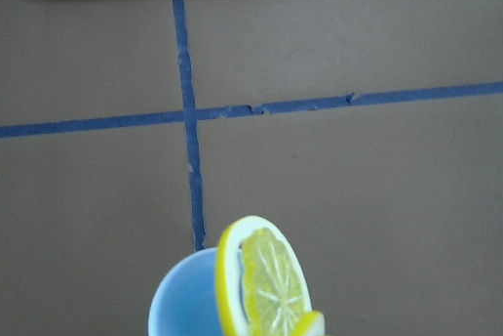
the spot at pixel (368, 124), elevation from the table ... 0.0 in
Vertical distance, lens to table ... 12.7 in
